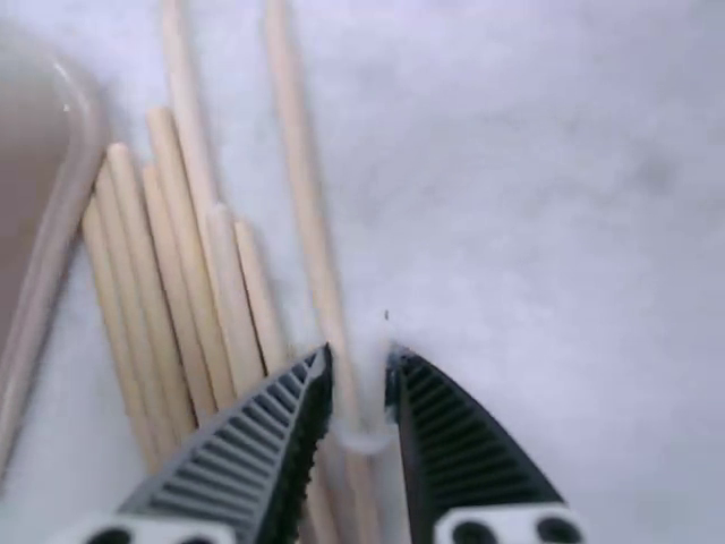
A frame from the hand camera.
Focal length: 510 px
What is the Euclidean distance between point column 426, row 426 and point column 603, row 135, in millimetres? Around 70 mm
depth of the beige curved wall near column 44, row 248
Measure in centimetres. Around 13.2 cm
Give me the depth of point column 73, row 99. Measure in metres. Around 0.118 m
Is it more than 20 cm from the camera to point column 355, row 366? No
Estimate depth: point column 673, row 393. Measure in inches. Around 4.5 in
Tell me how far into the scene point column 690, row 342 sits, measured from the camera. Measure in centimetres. Around 11.2 cm
